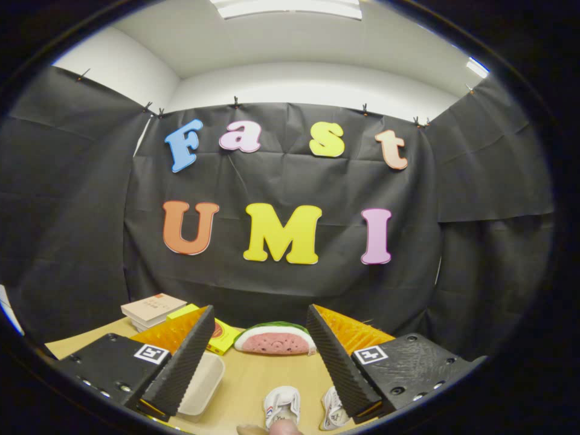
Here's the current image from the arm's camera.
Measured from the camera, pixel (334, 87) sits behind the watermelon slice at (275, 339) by 0.56 m.
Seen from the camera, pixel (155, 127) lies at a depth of 0.96 m.
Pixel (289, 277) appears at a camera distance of 0.85 m.
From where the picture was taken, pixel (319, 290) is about 0.84 m away.
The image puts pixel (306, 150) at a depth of 0.94 m.
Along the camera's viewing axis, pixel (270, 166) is 0.93 m out.
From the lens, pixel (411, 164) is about 0.90 m away.
